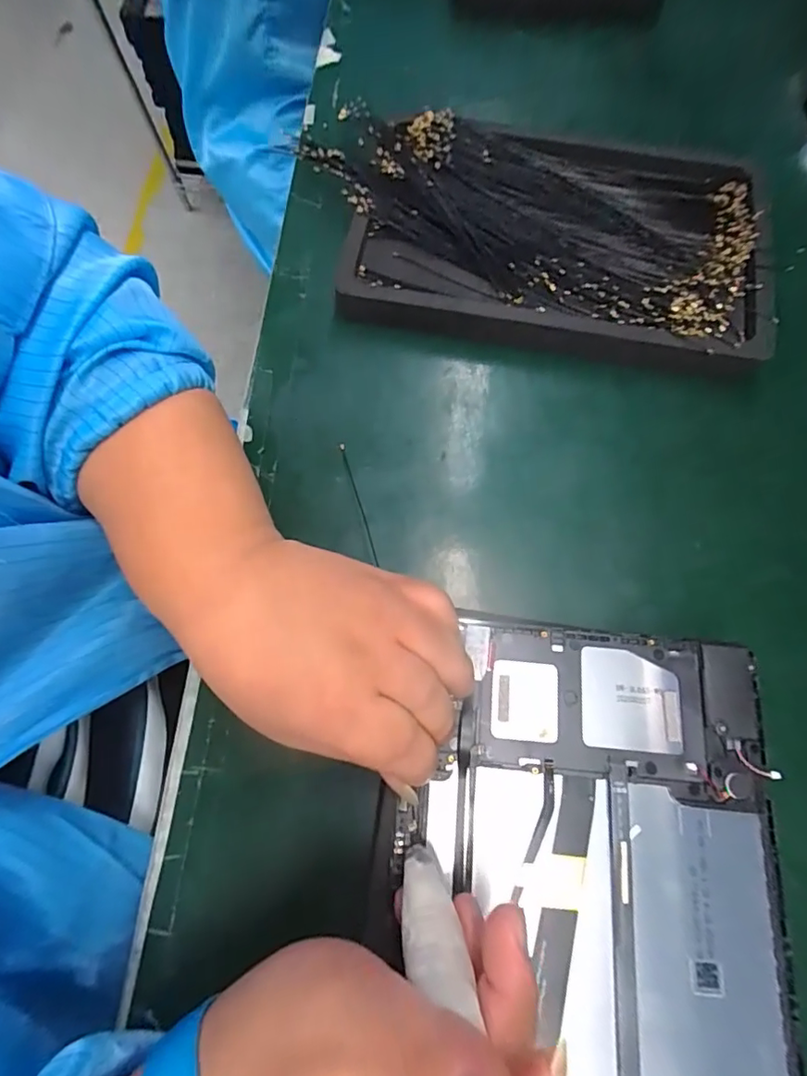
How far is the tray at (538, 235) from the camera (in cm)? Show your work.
Endpoints: (300, 157), (767, 235)
Physical span ≈ 29.1 cm
Span in the image = sqrt((767 - 300)^2 + (235 - 157)^2) = 473 px
Focal length ≈ 520 px
Depth = focal length * physical span / span in the image = 520 * 29.1 / 473 = 32.0 cm
